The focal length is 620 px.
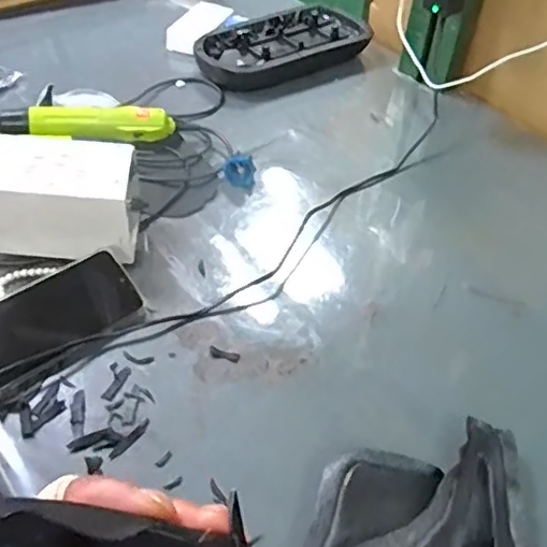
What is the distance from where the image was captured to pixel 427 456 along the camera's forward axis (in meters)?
0.52

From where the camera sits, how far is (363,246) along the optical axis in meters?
0.70

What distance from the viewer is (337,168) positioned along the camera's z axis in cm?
82.9

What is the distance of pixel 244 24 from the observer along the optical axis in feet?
3.29

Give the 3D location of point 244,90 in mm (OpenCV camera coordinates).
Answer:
(-44, -279, 943)

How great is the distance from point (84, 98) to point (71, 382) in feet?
1.58

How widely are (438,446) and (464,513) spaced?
59mm

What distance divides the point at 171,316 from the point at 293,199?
24.3 cm

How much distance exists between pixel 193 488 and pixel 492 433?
0.26 metres

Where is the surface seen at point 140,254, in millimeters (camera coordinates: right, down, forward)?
(-148, -22, 691)

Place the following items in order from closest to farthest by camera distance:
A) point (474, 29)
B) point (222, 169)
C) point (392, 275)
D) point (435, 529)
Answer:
point (435, 529), point (392, 275), point (222, 169), point (474, 29)

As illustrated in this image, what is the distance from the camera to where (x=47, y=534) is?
192 mm

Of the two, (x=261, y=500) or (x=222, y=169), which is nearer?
(x=261, y=500)

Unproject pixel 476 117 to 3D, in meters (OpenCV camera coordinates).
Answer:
(0.310, -0.238, 0.948)

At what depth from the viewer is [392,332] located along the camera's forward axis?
618mm

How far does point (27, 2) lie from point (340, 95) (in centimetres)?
58.0

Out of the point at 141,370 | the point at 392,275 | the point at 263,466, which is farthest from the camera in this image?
the point at 392,275

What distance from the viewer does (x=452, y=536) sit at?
462 mm

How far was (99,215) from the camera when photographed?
24.68 inches

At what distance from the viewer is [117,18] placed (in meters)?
1.16

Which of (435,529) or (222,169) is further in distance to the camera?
(222,169)

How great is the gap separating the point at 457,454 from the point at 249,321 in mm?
228

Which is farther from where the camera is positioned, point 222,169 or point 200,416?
point 222,169
